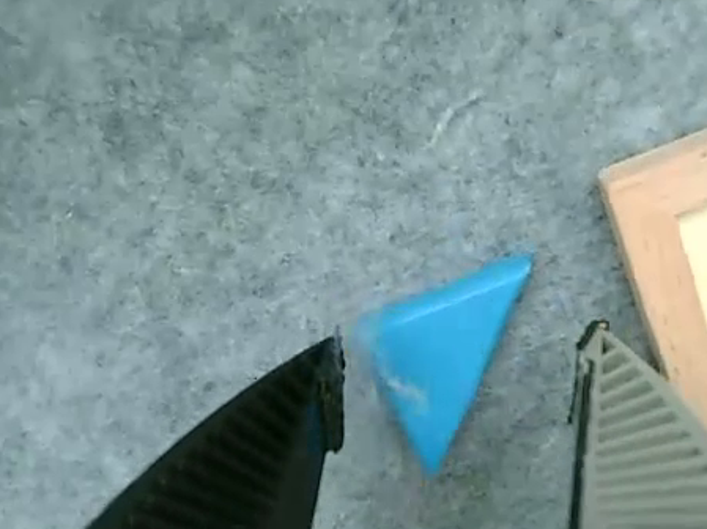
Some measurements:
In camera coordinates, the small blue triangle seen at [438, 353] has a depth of 0.133 m.
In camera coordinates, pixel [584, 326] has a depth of 0.136 m.
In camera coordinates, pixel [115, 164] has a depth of 0.132 m.
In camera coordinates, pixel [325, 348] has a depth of 0.127 m.
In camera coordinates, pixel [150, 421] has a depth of 0.151 m.
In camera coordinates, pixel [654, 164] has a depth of 0.115 m.
